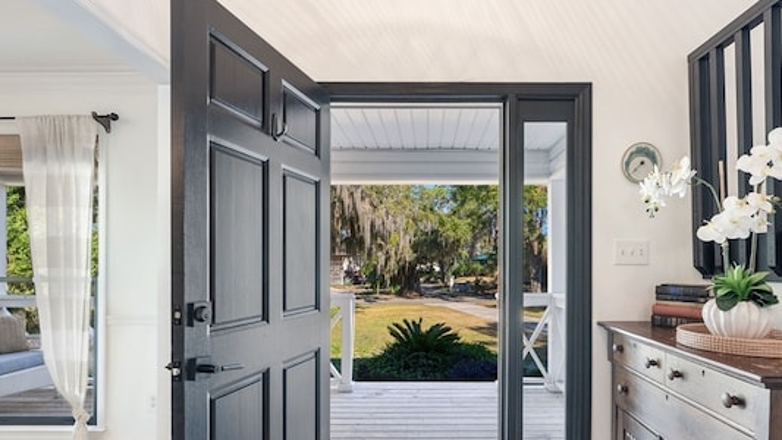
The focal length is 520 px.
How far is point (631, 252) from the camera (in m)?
2.518
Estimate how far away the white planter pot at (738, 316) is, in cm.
164.8
